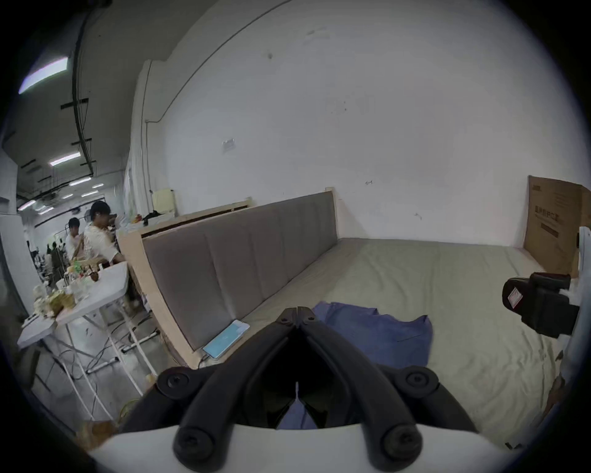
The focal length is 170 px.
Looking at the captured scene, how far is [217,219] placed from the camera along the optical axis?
477 mm

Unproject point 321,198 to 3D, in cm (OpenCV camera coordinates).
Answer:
(15.1, -22.9, 101.6)

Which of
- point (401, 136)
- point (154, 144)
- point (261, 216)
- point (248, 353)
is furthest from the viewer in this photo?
point (154, 144)

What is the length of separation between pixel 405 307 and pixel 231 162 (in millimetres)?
1930

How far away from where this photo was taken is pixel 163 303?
0.338 m

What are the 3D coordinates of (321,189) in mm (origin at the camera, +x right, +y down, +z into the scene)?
(191, -361, 1273)

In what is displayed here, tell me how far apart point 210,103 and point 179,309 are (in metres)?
2.406

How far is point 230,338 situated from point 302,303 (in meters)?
0.280

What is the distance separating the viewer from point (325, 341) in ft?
0.237

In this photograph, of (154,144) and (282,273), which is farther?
(154,144)

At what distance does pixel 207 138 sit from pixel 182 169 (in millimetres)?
974

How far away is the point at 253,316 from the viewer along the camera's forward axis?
0.567 m

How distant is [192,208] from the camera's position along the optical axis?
252.2 centimetres

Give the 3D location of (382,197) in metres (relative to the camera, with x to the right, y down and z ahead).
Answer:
(0.571, -0.264, 1.052)

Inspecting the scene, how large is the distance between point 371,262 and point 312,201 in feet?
1.460

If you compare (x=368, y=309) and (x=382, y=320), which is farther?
(x=368, y=309)

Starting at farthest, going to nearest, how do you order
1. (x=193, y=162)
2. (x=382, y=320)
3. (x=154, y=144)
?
(x=154, y=144), (x=193, y=162), (x=382, y=320)

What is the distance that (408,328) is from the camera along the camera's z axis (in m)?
0.384

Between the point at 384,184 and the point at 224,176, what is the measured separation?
64.70 inches

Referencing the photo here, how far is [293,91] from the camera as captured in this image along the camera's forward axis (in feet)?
3.620

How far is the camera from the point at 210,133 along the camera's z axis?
5.801 feet

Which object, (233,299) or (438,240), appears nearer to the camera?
(233,299)

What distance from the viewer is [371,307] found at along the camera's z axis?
1.664 ft
